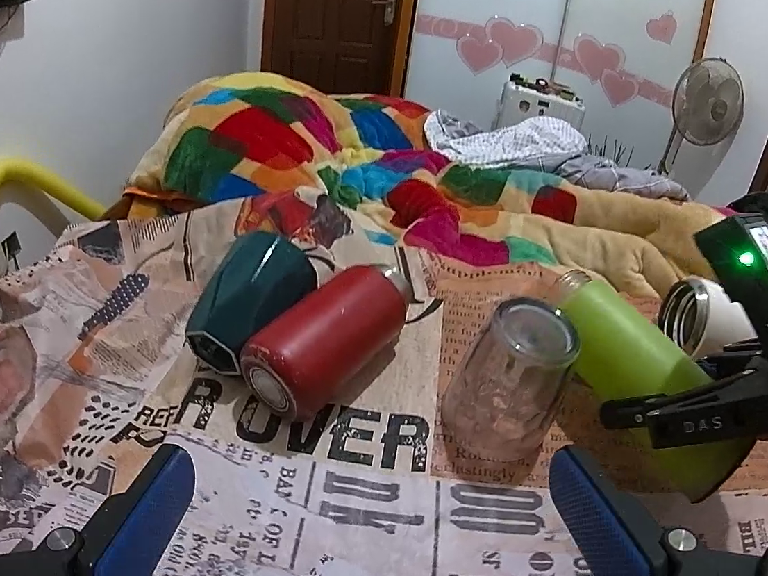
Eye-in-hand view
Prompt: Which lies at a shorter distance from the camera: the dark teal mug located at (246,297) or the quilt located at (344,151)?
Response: The dark teal mug.

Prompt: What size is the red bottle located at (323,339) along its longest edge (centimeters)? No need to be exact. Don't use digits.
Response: Thirteen centimetres.

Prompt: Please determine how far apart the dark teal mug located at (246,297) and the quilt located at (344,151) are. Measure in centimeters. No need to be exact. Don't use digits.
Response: Sixty-seven centimetres.

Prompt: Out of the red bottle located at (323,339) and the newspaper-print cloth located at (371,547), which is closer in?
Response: The newspaper-print cloth.

